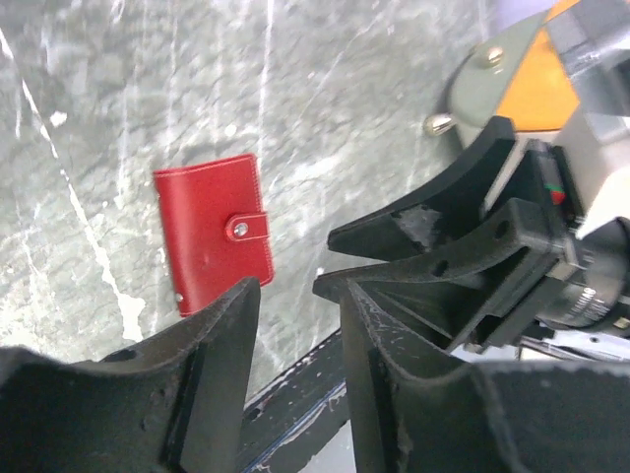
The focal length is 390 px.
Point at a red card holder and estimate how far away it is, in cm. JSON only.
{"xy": [215, 226], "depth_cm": 27.5}
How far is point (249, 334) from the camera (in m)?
0.13
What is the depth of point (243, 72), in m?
0.29
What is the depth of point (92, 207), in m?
0.23
